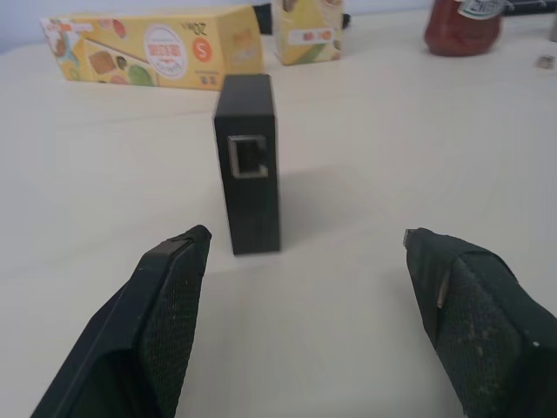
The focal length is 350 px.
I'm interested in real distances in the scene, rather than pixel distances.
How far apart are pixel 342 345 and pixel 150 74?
1.039 ft

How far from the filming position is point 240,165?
11.4cm

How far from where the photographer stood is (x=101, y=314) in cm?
6.3

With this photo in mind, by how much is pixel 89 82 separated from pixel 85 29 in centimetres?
5.6

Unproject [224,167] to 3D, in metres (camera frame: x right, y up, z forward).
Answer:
(-0.018, 0.014, 0.116)

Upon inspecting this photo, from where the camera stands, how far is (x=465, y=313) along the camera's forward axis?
6.8 centimetres

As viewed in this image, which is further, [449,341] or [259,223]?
[259,223]

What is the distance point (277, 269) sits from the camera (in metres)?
0.129

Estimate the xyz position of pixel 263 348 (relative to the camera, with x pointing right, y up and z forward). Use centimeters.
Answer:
(-0.5, -4.0, 9.9)

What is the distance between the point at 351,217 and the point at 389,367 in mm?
71

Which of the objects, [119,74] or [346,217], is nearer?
[346,217]

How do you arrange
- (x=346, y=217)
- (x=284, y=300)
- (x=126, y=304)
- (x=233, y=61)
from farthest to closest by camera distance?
(x=233, y=61), (x=346, y=217), (x=284, y=300), (x=126, y=304)

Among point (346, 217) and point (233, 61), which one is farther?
point (233, 61)

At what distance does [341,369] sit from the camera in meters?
0.094

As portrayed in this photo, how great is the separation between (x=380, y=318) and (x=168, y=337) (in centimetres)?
6.4

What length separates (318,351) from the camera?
0.099 meters

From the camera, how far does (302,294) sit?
0.117 m

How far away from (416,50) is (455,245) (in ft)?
1.209

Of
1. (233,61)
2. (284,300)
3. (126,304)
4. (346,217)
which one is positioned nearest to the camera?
(126,304)

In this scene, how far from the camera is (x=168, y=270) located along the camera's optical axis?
0.236 ft

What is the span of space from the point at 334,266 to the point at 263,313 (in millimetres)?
32

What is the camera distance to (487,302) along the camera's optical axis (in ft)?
0.205

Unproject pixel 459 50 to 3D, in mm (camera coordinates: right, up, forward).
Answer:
(180, 160, 340)
